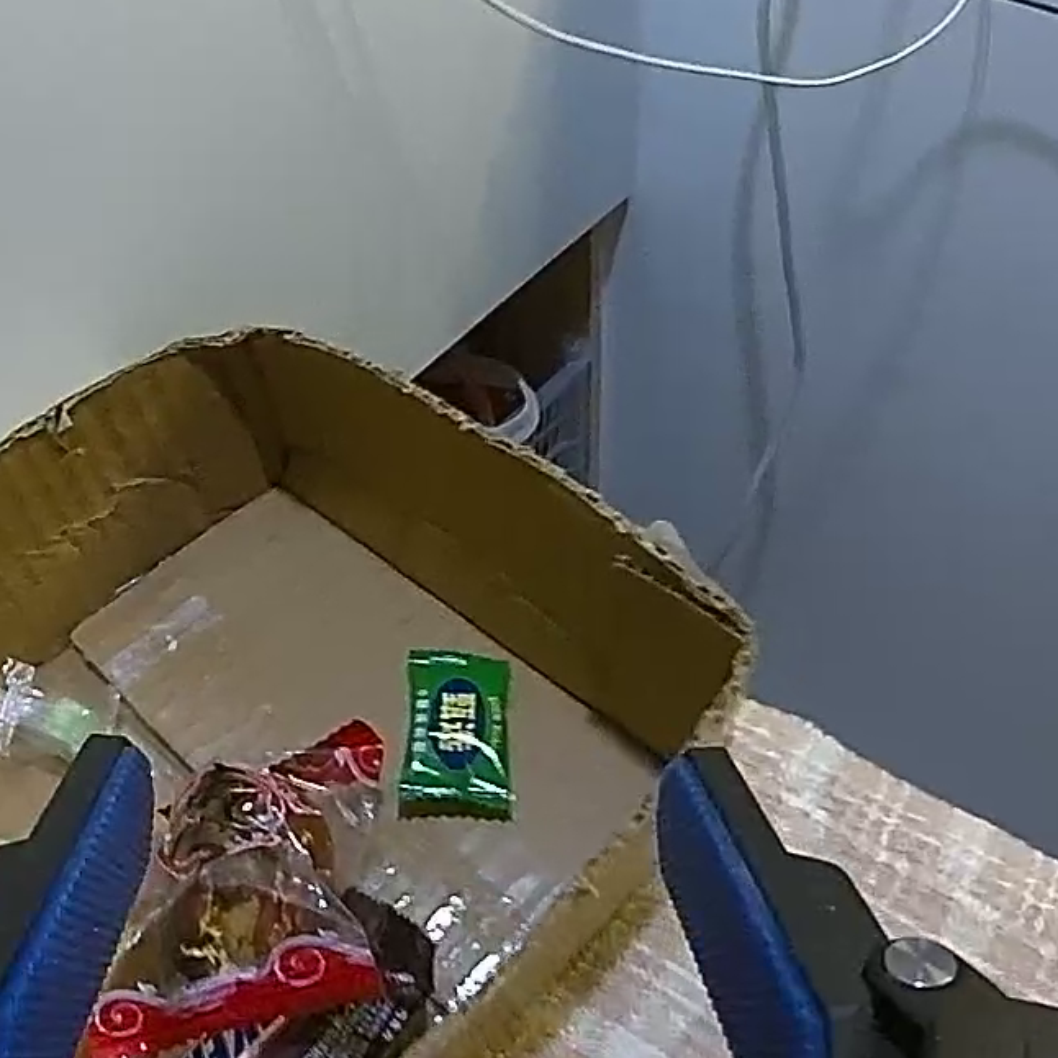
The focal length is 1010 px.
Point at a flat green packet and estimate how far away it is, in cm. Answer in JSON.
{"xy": [461, 736], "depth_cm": 22.7}
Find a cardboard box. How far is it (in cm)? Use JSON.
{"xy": [130, 519], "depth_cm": 27.0}
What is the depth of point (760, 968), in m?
0.081
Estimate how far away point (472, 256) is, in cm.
54.0
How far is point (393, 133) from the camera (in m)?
0.449
